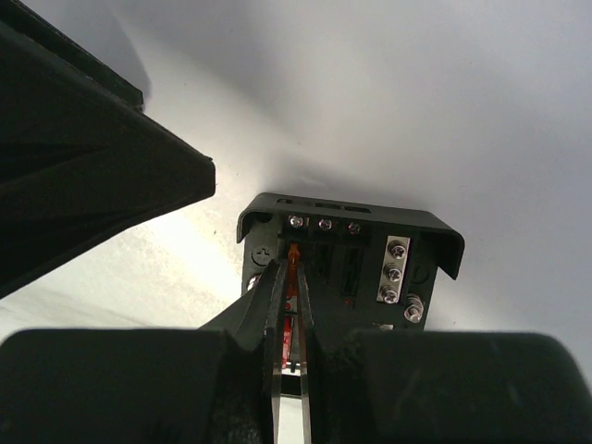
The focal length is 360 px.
- Could you estimate how far point (551,22) is from the camera?
- Approximately 14.0 centimeters
- How far off is point (41,269) from whoever took this picture?
- Approximately 8.2 centimeters
- Depth to point (183,292), please.
- Approximately 18.0 centimeters
- For my depth test, please say which of point (235,246) and point (41,32) is the farther object.
- Point (235,246)
- what is distance between point (193,176) and point (235,246)
- Approximately 7.2 centimeters
- Point (183,292) is how far from point (41,269)?
- Approximately 10.0 centimeters
